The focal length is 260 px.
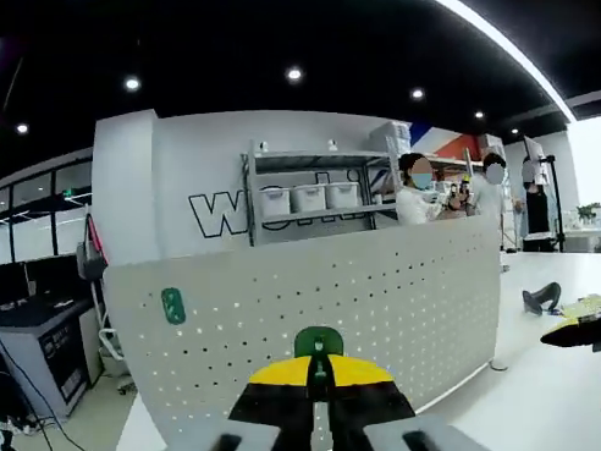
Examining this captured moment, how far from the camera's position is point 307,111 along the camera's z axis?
302.5 cm

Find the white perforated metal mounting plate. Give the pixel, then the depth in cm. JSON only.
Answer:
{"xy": [320, 303], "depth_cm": 32.0}

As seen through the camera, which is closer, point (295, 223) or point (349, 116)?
point (295, 223)

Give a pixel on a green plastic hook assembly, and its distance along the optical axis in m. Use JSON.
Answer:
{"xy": [318, 342], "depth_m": 0.119}

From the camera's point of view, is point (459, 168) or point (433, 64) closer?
point (433, 64)

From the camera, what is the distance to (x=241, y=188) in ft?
8.89

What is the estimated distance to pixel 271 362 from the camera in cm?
29.7

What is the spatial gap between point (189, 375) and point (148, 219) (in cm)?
229.1

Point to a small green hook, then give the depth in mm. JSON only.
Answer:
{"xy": [172, 306], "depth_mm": 266}

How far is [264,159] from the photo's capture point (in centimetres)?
224.4

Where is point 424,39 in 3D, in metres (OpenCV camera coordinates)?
(1.318, -2.072, 2.051)

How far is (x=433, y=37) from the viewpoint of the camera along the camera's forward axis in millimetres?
1989

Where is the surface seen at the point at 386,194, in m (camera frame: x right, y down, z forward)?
(1.043, -0.378, 3.007)

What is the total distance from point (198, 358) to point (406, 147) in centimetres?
305.5

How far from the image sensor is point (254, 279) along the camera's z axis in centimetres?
30.0

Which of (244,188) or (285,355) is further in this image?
(244,188)

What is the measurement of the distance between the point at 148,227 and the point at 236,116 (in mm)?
1563

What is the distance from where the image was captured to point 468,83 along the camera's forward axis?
2.76 m

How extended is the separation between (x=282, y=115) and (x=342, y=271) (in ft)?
9.66

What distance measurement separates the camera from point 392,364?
0.35 metres
